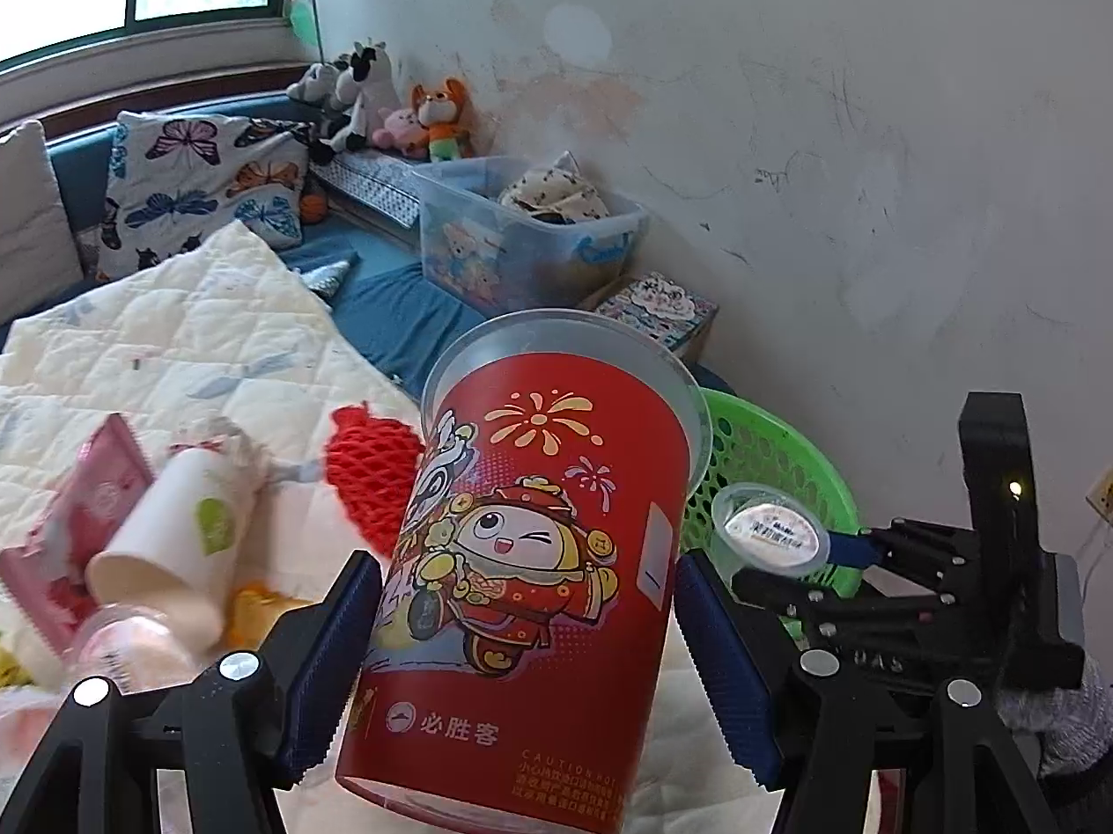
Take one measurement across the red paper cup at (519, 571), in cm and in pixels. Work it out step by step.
Real size ≈ 5.8 cm
Edges: (398, 543), (669, 606)
Size in the image = √((669 - 398)² + (606 - 543)²) = 278 px
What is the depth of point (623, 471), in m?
0.11
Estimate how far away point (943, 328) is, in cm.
71.3
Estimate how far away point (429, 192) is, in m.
1.04
